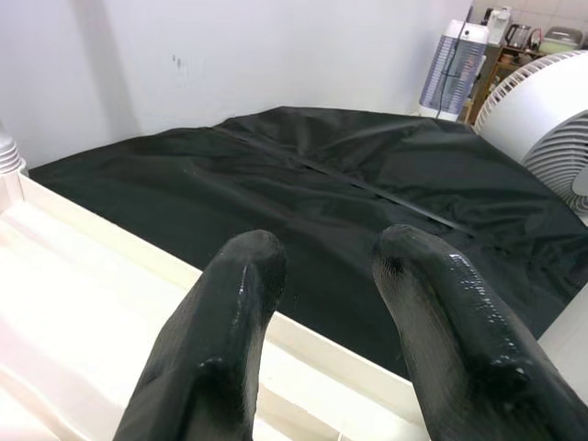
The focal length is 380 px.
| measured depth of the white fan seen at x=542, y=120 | 24 in |
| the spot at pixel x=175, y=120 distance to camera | 23 in |
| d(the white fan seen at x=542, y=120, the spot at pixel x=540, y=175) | 4 in |
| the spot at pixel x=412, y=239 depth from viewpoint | 3 in |
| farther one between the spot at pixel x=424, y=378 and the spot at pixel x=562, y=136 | The spot at pixel x=562, y=136 |
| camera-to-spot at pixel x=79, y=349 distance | 9 in |
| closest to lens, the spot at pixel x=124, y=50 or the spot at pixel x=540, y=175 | The spot at pixel x=124, y=50 |
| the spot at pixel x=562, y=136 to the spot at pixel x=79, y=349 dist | 28 in |
